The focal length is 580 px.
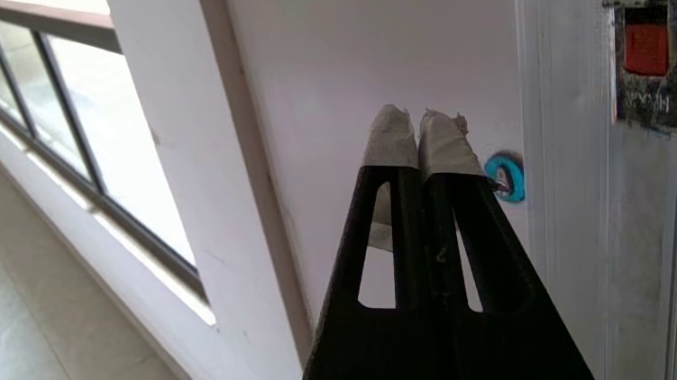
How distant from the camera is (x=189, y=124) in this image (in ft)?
3.313

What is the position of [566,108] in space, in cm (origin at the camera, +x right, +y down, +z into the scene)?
(7.3, -2.6, 18.3)

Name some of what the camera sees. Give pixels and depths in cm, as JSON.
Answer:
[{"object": "small red latch", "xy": [647, 48], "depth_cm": 15.5}]

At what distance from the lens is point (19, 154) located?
10.453 ft

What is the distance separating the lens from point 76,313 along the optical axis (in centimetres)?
246.1

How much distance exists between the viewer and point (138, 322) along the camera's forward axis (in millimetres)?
2246

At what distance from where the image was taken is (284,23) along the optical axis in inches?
27.70

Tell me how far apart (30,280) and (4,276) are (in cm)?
17.7

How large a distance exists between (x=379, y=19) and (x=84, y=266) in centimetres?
255.1

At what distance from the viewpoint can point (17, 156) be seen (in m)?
3.266

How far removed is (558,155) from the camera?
0.638 feet

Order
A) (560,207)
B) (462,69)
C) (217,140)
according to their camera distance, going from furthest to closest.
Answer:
(217,140), (462,69), (560,207)

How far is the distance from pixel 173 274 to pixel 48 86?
112.8cm

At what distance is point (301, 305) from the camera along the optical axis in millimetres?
1030

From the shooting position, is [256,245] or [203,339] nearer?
[256,245]

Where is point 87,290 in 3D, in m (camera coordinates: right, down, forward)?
(-1.073, 0.428, 2.584)

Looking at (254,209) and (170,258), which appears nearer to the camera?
(254,209)

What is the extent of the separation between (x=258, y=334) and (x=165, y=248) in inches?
26.39
